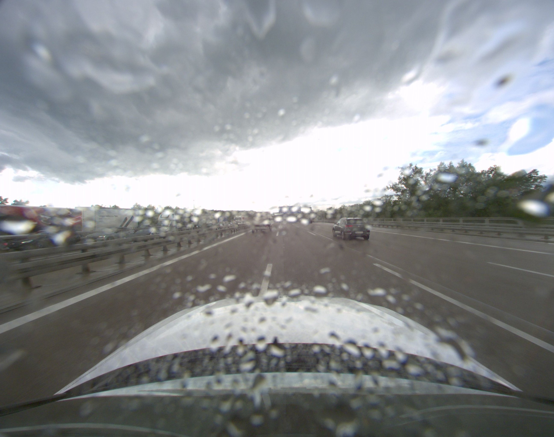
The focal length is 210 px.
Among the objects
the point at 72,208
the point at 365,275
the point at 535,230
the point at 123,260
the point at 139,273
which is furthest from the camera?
the point at 72,208

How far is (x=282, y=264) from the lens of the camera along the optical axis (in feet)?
22.4

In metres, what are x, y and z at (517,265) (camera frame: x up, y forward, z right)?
(-1.44, 6.24, 7.11)

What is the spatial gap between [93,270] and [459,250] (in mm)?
13551

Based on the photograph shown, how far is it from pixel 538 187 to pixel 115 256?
6255 cm

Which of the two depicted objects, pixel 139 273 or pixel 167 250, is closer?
pixel 139 273

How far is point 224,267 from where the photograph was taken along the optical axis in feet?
21.3

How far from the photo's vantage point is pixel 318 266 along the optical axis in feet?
21.1

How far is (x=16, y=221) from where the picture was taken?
18.4m

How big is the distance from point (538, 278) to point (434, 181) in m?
50.3

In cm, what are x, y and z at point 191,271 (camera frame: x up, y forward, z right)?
(-156, 607, -262)

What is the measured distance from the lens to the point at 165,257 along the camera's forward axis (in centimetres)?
833

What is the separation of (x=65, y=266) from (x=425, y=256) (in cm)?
1105

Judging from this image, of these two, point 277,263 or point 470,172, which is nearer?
point 277,263

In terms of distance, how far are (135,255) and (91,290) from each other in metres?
4.31

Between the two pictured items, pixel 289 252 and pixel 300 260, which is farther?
pixel 289 252

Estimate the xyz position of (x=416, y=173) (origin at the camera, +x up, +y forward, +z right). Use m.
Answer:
(8.72, 41.43, 27.10)

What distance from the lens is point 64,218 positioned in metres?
22.4

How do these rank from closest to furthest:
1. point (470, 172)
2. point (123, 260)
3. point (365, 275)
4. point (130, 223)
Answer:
point (365, 275) < point (123, 260) < point (130, 223) < point (470, 172)

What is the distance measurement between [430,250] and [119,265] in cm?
1227

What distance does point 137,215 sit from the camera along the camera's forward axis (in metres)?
33.6

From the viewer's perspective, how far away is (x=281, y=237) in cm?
1669

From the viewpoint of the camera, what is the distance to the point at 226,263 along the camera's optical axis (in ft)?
22.9
